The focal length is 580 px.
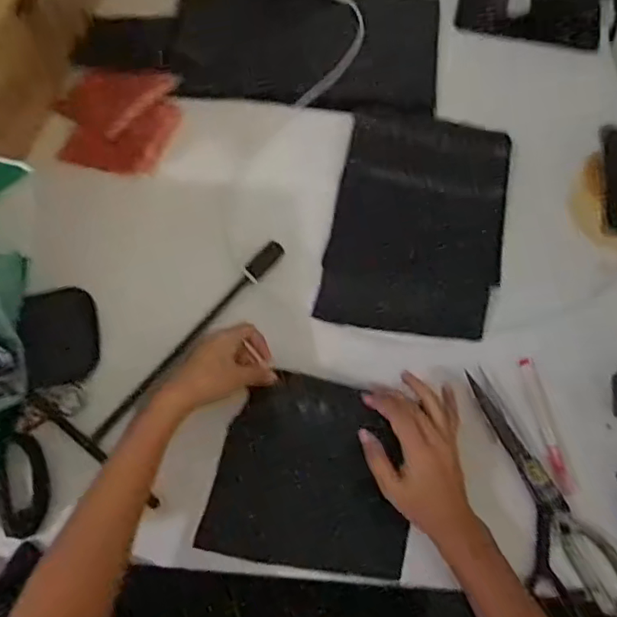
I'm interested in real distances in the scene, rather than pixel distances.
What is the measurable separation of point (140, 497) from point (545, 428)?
390mm

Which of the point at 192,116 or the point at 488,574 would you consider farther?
the point at 192,116

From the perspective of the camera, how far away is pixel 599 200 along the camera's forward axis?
2.221 ft

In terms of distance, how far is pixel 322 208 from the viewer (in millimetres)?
686

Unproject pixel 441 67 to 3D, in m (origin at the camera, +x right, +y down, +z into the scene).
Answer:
(0.187, -0.339, 0.816)

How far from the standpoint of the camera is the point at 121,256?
2.322 ft

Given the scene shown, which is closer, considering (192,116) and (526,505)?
(526,505)

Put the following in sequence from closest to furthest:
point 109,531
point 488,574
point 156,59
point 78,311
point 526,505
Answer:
point 109,531
point 488,574
point 526,505
point 78,311
point 156,59

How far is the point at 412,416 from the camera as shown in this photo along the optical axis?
0.524 metres

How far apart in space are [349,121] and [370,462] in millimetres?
447

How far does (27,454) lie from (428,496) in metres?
0.375

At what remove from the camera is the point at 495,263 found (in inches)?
26.41

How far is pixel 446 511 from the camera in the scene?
503mm

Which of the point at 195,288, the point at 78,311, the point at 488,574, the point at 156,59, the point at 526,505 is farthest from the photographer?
the point at 156,59

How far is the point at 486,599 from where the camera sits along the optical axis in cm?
48.2

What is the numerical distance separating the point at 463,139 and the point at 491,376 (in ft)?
1.021

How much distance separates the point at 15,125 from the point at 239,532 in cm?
54.4

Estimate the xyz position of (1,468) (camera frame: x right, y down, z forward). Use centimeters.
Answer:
(-29.0, 15.1, 54.8)

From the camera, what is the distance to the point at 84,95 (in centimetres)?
76.9

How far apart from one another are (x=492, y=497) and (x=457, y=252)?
26.0cm

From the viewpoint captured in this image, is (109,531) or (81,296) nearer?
(109,531)

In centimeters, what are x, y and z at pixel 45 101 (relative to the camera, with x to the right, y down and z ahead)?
(-33.7, -26.5, 74.4)

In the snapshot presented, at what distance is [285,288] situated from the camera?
2.113ft
